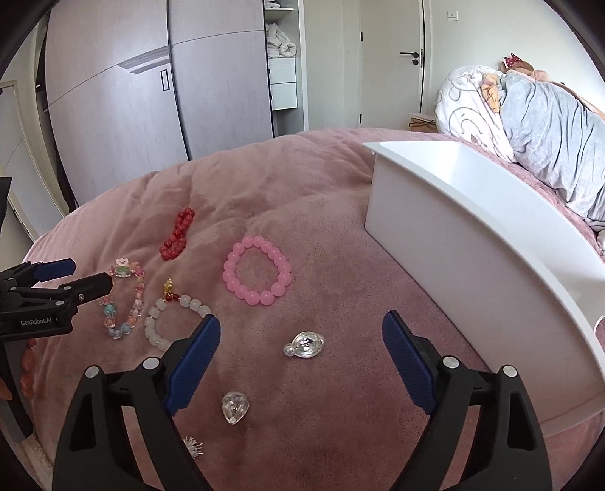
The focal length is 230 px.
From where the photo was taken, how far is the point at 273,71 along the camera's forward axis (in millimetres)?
1197

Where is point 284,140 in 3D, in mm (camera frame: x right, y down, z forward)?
(-33, -206, 398)

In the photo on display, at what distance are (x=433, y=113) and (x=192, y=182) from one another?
5.846 ft

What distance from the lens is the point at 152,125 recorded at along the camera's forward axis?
3.382ft

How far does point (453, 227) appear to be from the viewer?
136 mm

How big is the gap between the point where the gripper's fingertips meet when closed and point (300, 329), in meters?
0.04

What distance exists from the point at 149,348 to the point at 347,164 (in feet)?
1.11

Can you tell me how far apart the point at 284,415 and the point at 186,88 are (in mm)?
1551

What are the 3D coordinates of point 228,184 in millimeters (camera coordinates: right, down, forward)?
(-105, -95, 311)

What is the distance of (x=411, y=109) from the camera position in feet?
4.88

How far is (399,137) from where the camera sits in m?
0.44

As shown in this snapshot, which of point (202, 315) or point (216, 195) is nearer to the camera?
point (202, 315)

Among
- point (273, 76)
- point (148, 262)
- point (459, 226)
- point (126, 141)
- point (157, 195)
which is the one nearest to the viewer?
point (459, 226)

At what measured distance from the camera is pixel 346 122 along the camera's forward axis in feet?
7.24

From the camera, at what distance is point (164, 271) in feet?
0.67

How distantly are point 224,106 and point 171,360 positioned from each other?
1.53 metres

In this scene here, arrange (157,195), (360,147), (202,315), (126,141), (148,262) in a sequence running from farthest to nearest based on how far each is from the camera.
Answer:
1. (126,141)
2. (360,147)
3. (157,195)
4. (148,262)
5. (202,315)

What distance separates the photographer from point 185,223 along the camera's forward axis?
10.13 inches

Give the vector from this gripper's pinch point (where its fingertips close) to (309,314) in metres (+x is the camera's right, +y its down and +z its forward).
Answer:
(0.004, 0.012, 0.045)

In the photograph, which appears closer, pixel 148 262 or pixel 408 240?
pixel 408 240

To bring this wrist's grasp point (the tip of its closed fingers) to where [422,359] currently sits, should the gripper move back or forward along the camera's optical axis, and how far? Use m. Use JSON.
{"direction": "back", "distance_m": 0.059}

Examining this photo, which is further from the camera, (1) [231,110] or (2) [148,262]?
(1) [231,110]

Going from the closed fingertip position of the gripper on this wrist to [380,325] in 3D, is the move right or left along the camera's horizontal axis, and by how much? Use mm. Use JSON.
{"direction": "right", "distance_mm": 58}

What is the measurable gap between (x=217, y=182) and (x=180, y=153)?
48.58 inches

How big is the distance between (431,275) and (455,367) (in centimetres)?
12.6

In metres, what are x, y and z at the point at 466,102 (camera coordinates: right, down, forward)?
(0.571, -0.518, 0.528)

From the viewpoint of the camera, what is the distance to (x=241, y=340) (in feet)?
0.53
